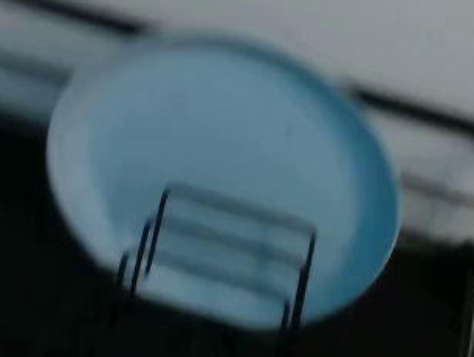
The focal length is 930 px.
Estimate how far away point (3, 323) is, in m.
0.49
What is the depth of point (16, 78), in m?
0.61
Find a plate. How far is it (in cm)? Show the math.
Pixel: (270, 165)
Opposite edges: (182, 308), (265, 48)
Span in the image = sqrt((265 - 182)^2 + (308 - 48)^2) = 273 px
Physical span ≈ 15.0 cm
Depth = focal length * physical span / span in the image = 930 * 15.0 / 273 = 51.1 cm
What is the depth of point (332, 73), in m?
0.55
